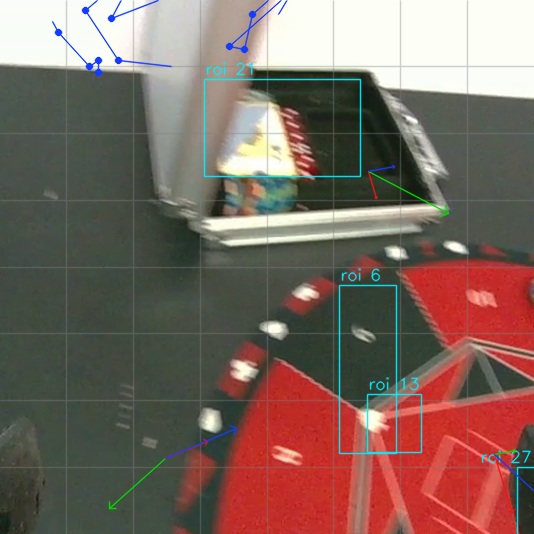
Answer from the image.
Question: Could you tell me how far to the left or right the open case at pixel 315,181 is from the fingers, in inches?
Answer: Estimate: 1.1 inches right.

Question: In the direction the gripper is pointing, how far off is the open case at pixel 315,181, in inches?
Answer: Around 14.6 inches forward.

